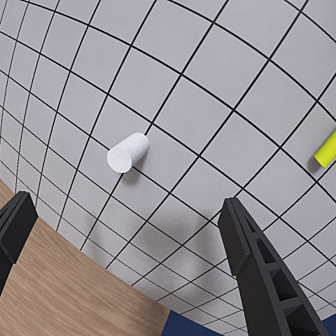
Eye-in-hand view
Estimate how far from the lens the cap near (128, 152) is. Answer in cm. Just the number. 11.7
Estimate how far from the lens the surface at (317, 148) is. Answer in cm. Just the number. 11.1
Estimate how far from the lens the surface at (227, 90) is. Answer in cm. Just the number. 11.5
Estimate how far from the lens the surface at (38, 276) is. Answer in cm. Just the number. 44.1
